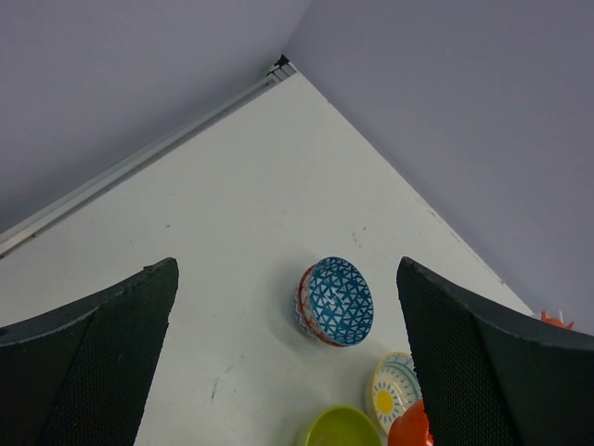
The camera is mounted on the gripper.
What is the depth value of the spot at (x=361, y=170), in cm? Answer in JSON.
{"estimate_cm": 73.1}
The spot at (x=124, y=237) vs the spot at (x=132, y=323), which is nearer the lens? Answer in JSON.
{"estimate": "spot at (x=132, y=323)"}
What's the z-distance of the spot at (x=76, y=393) from the camera, in cm? Answer in JSON.
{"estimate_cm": 8.7}
Give me the range from the camera to the spot at (x=130, y=340). (Unit: cm) Answer in JSON.
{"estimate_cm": 11.3}
Camera distance of the spot at (x=210, y=176), in cm? Answer in JSON.
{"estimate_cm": 54.1}
Looking at this photo, what's the depth of the spot at (x=310, y=389), in cm? Answer in JSON.
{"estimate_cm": 47.4}
Measure how far the spot at (x=76, y=393) and the spot at (x=361, y=170) are from each other. (Unit: cm) Answer in JSON.
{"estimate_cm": 68.4}
